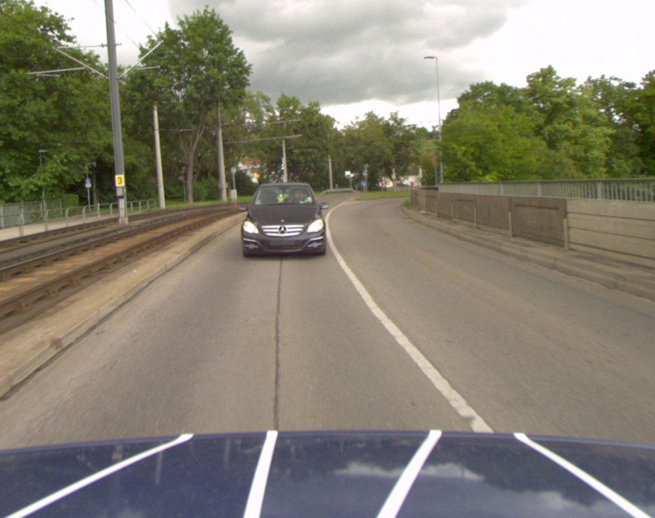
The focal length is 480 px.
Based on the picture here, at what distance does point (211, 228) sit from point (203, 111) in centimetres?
2455

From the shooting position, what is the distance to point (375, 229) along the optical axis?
48.2 feet

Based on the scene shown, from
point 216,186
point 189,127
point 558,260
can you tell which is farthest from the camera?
point 216,186

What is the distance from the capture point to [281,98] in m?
59.2

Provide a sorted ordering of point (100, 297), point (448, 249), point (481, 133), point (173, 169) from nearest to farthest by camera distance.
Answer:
point (100, 297)
point (448, 249)
point (481, 133)
point (173, 169)

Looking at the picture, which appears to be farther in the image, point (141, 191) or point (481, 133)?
point (141, 191)

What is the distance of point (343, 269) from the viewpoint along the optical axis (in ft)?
27.2

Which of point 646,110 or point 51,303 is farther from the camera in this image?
point 646,110

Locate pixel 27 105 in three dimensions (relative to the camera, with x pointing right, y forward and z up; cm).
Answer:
(-1784, 2578, 897)

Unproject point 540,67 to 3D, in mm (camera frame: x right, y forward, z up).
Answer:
(19942, 46561, 18350)

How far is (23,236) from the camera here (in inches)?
679

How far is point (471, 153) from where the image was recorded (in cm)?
3213

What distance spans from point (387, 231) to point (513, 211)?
403 centimetres

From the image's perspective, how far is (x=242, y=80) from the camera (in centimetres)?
4097

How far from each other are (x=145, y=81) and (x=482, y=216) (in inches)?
1339

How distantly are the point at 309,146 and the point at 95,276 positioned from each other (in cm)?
5341

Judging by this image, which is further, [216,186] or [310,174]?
[310,174]

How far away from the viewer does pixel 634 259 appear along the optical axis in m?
7.26

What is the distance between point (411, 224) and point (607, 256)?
8040mm

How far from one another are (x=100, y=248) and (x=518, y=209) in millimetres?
9910

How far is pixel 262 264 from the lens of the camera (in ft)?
29.7

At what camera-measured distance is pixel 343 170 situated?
261 ft

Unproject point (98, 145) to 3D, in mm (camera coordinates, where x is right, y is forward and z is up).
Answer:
(-15295, 29765, 7474)
